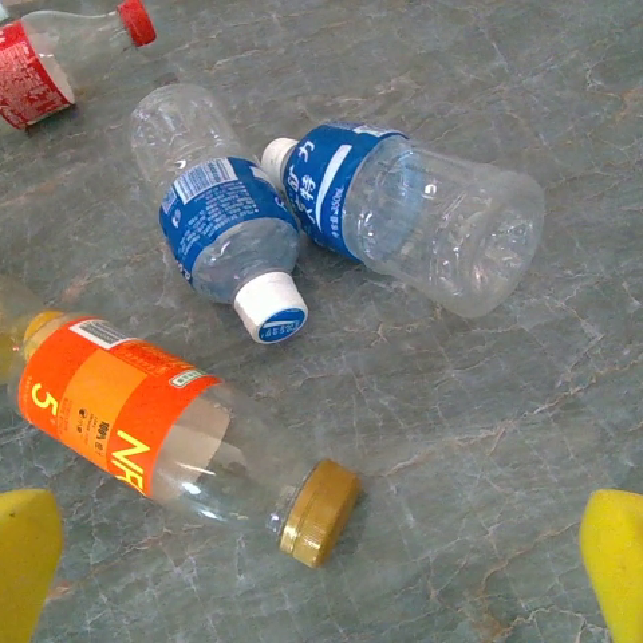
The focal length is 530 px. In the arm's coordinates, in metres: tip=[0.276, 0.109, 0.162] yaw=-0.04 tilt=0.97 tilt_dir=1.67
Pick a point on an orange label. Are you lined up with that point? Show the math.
Orange label: at (101, 389)
Going straight down, the gripper lands at: (392, 563)
Gap right in the picture ≈ -0.110 m
Gap up in the picture ≈ 0.065 m
Picture right, in the arm's axes = (cos(yaw), sin(yaw)) = (cos(-0.04), sin(-0.04)) = (0.999, -0.040)
Picture up, in the arm's axes = (-sin(yaw), cos(yaw)) = (0.040, 0.999)
Move = gap right × picture right + gap up × picture up = -0.110 × (0.999, -0.040) + 0.065 × (0.040, 0.999) = (-0.107, 0.069) m
New position = tip + move = (0.276, 0.109) + (-0.107, 0.069) = (0.169, 0.178) m
Length of the move = √((-0.107)² + 0.069²) = 0.127 m
Lined up (within 0.02 m)? 0.127 ≥ 0.02, so no
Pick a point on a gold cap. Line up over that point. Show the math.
Gold cap: at (327, 498)
Going straight down, the gripper lands at: (392, 563)
Gap right in the picture ≈ -0.020 m
Gap up in the picture ≈ 0.021 m
Picture right, in the arm's axes = (cos(yaw), sin(yaw)) = (cos(-0.04), sin(-0.04)) = (0.999, -0.040)
Picture up, in the arm's axes = (-sin(yaw), cos(yaw)) = (0.040, 0.999)
Move = gap right × picture right + gap up × picture up = -0.020 × (0.999, -0.040) + 0.021 × (0.040, 0.999) = (-0.019, 0.022) m
New position = tip + move = (0.276, 0.109) + (-0.019, 0.022) = (0.257, 0.131) m
Length of the move = √((-0.019)² + 0.022²) = 0.029 m
Already lined up (within 0.02 m)? 0.029 ≥ 0.02, so no
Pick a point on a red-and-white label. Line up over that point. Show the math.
Red-and-white label: at (2, 60)
Going straight down, the gripper lands at: (392, 563)
Gap right in the picture ≈ -0.238 m
Gap up in the picture ≈ 0.312 m
Picture right, in the arm's axes = (cos(yaw), sin(yaw)) = (cos(-0.04), sin(-0.04)) = (0.999, -0.040)
Picture up, in the arm's axes = (-sin(yaw), cos(yaw)) = (0.040, 0.999)
Move = gap right × picture right + gap up × picture up = -0.238 × (0.999, -0.040) + 0.312 × (0.040, 0.999) = (-0.225, 0.321) m
New position = tip + move = (0.276, 0.109) + (-0.225, 0.321) = (0.051, 0.430) m
Length of the move = √((-0.225)² + 0.321²) = 0.392 m
Already lined up (within 0.02 m)? 0.392 ≥ 0.02, so no
